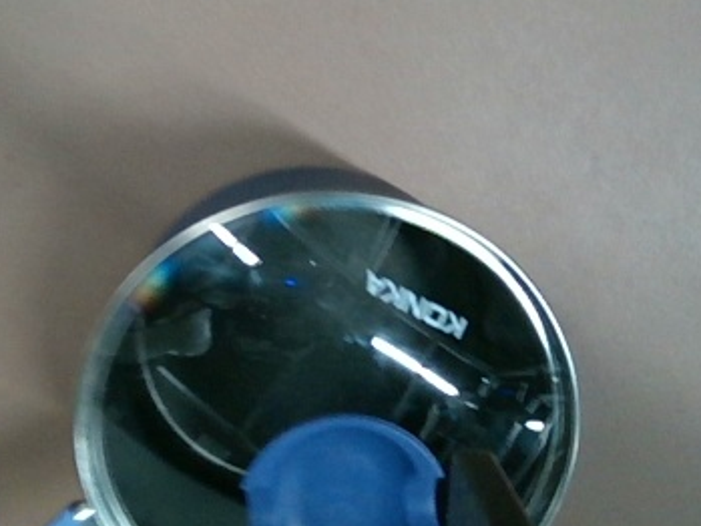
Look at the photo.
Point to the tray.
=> I don't see any tray in this image.
Which of these two is further from the camera: point 428,15, point 368,508? Answer in a sentence.
=> Between point 428,15 and point 368,508, the one lying at greater depth is point 428,15.
how far apart point 191,79 and point 260,111
Tell me briefly.
=> Point 191,79 and point 260,111 are 3.1 centimeters apart.
